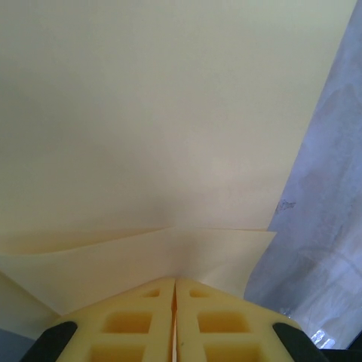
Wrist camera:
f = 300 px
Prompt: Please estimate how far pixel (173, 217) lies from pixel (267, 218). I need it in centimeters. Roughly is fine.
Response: 5 cm

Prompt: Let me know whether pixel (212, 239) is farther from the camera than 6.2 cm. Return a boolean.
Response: true

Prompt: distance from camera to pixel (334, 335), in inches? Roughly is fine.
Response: 10 in

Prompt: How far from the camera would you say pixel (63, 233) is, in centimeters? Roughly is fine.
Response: 6 cm

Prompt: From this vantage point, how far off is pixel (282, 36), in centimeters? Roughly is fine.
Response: 8 cm

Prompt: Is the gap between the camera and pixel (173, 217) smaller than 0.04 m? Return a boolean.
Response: false

